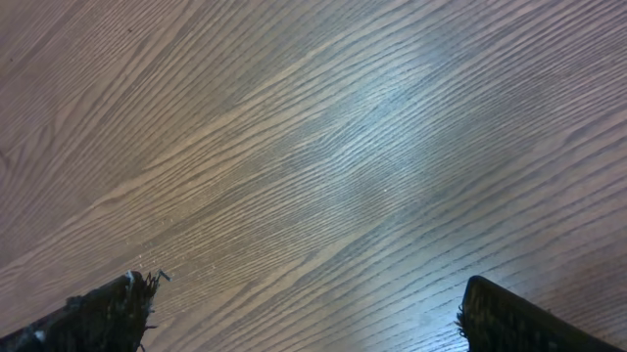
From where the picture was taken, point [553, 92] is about 9.3 inches away.
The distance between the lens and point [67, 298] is 16.0 inches.
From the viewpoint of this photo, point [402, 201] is 10.8 inches away.
